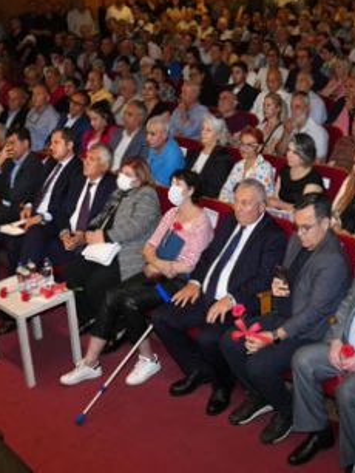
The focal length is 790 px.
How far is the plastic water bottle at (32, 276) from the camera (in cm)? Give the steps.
Endpoints: (35, 265), (31, 294)
Physical span: about 17.0 cm
Apparent span = sqrt((35 - 31)^2 + (294 - 265)^2) = 29 px
Distance = focal length * physical span / apparent span = 790 * 17.0 / 29 = 463.1 cm
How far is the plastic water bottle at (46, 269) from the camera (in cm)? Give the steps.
Endpoints: (44, 257), (49, 285)
Physical span: about 16.7 cm
Apparent span = sqrt((49 - 44)^2 + (285 - 257)^2) = 28 px
Distance = focal length * physical span / apparent span = 790 * 16.7 / 28 = 471.2 cm
